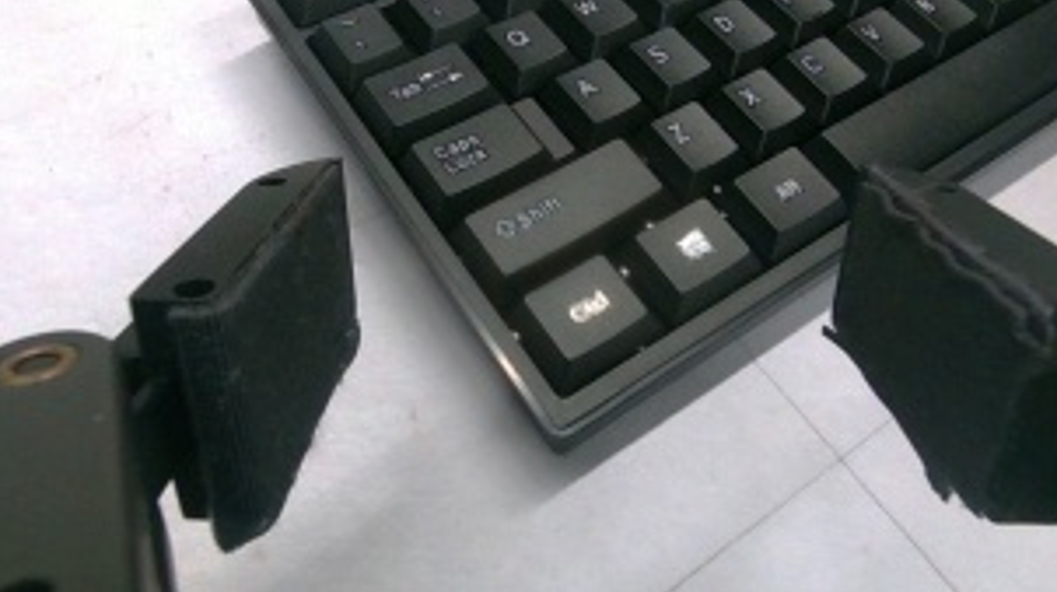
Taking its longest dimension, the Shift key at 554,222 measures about four centimetres.
